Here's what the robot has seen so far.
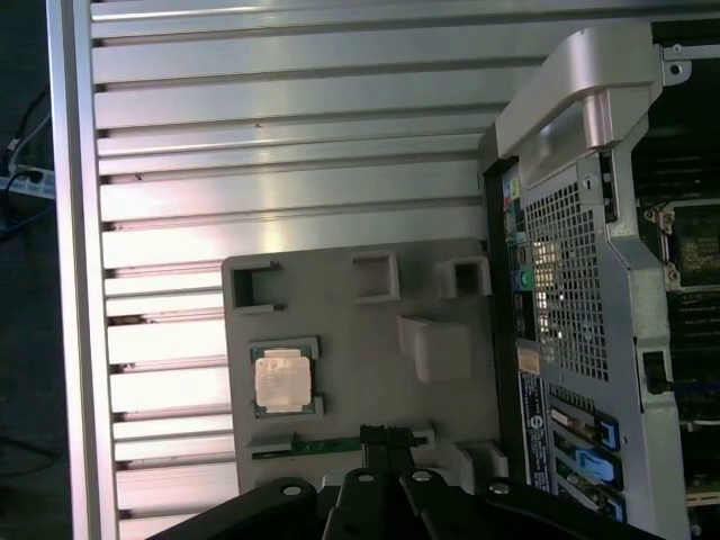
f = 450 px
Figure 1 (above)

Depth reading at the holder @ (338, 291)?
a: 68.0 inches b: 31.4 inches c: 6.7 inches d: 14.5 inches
d
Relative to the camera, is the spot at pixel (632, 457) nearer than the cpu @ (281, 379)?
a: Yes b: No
a
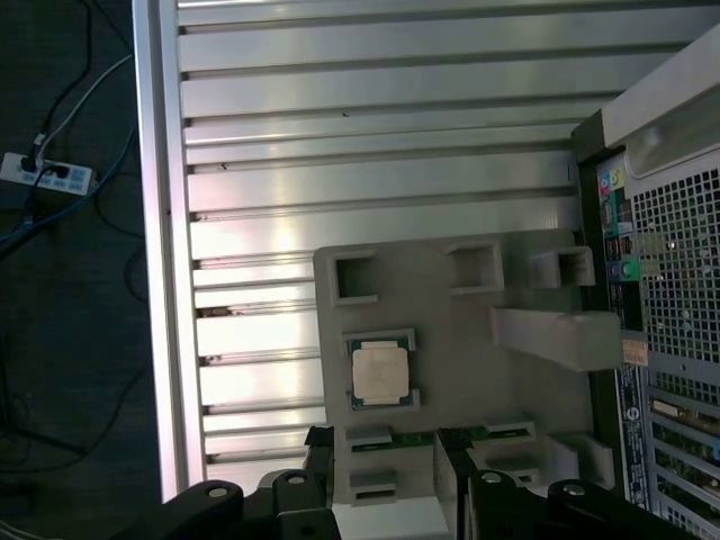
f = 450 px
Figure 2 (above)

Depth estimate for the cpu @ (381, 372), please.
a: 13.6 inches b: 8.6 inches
a
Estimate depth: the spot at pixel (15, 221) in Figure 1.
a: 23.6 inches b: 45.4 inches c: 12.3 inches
b
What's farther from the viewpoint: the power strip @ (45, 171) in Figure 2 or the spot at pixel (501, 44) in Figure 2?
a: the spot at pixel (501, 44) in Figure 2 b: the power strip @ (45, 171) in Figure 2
b
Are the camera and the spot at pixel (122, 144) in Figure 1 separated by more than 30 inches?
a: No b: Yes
a
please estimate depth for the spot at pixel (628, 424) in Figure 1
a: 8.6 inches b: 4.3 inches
a
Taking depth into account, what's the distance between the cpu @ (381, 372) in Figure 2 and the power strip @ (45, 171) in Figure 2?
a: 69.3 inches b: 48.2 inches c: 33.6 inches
b
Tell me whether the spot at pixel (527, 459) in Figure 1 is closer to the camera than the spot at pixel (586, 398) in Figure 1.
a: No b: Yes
a
